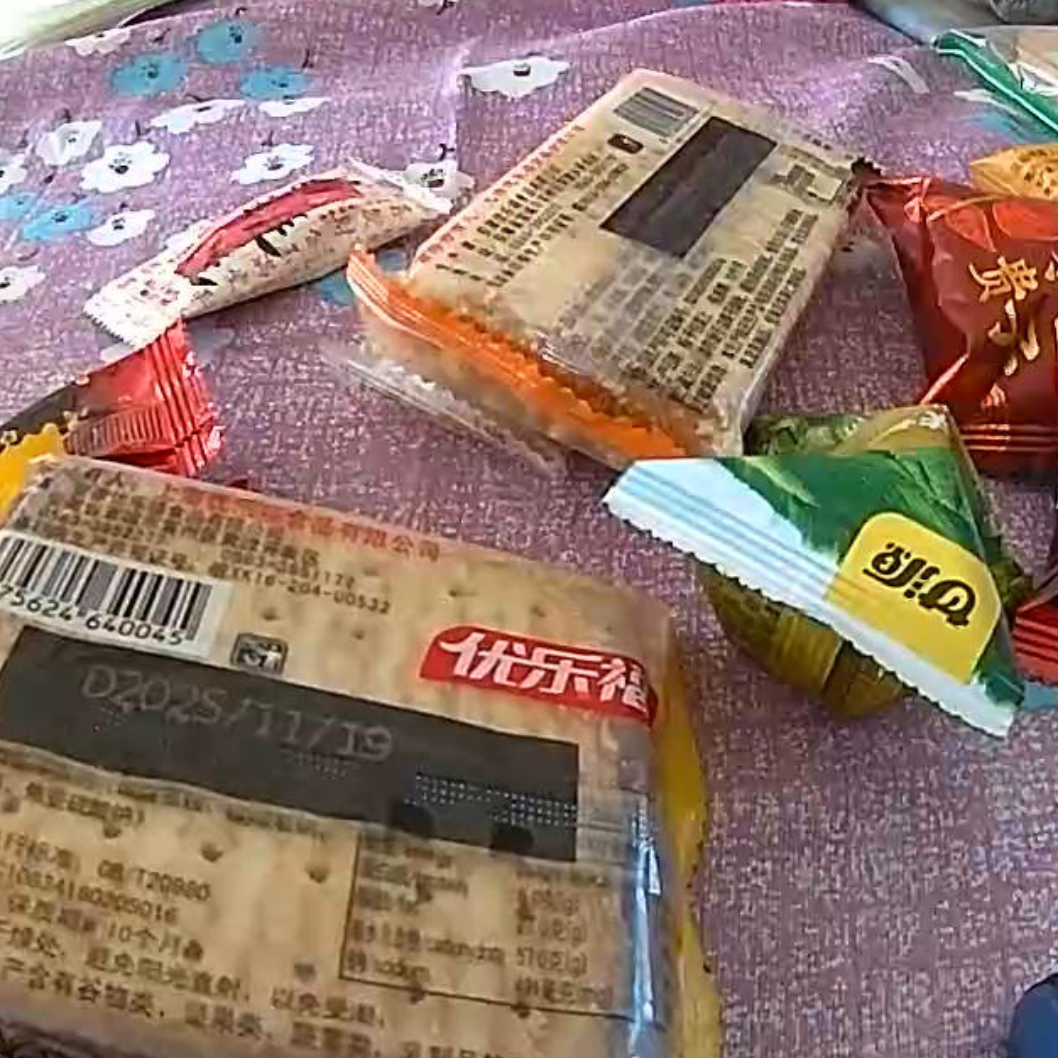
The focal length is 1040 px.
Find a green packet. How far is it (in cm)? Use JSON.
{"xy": [849, 548], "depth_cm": 11.7}
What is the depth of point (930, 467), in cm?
12.2
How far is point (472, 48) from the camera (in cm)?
26.9
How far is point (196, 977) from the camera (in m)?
0.083
